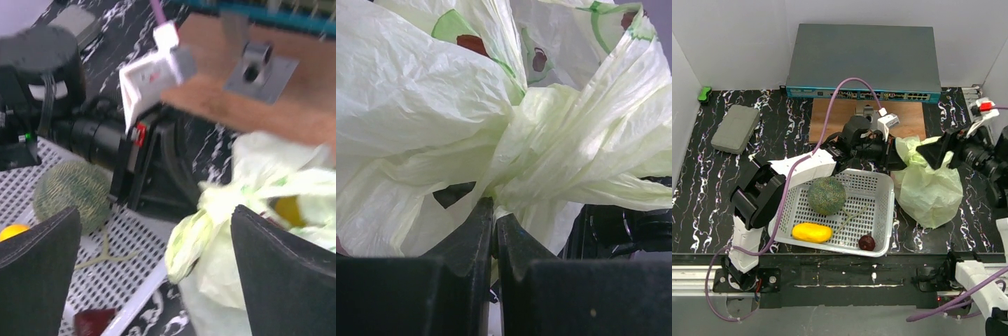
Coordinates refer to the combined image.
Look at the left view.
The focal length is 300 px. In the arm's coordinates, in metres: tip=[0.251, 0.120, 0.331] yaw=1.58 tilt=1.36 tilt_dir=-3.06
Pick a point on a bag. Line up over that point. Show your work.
Bag: at (310, 210)
Spot straight below the gripper: (231, 285)
Gap right in the picture ≈ 0.094 m
Gap up in the picture ≈ 0.039 m
Picture right, in the arm's axes = (cos(yaw), sin(yaw)) = (cos(1.58), sin(1.58)) = (-0.009, 1.000)
Picture up, in the arm's axes = (-sin(yaw), cos(yaw)) = (-1.000, -0.009)
Move = gap right * picture right + gap up * picture up = 0.094 * (-0.009, 1.000) + 0.039 * (-1.000, -0.009) = (-0.040, 0.094) m
New position = tip + move = (0.251, 0.120) + (-0.040, 0.094) = (0.211, 0.214) m
Distance to move = sqrt((-0.040)^2 + 0.094^2) = 0.102 m
Lined up already (within 0.02 m)? 0.102 >= 0.02, so no
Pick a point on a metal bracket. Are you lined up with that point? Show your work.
Metal bracket: at (257, 67)
Spot straight below the gripper: (231, 285)
Gap right in the picture ≈ 0.090 m
Gap up in the picture ≈ 0.322 m
Picture right, in the arm's axes = (cos(yaw), sin(yaw)) = (cos(1.58), sin(1.58)) = (-0.009, 1.000)
Picture up, in the arm's axes = (-sin(yaw), cos(yaw)) = (-1.000, -0.009)
Move = gap right * picture right + gap up * picture up = 0.090 * (-0.009, 1.000) + 0.322 * (-1.000, -0.009) = (-0.323, 0.087) m
New position = tip + move = (0.251, 0.120) + (-0.323, 0.087) = (-0.072, 0.207) m
Distance to move = sqrt((-0.323)^2 + 0.087^2) = 0.335 m
Lined up (within 0.02 m)? 0.335 >= 0.02, so no
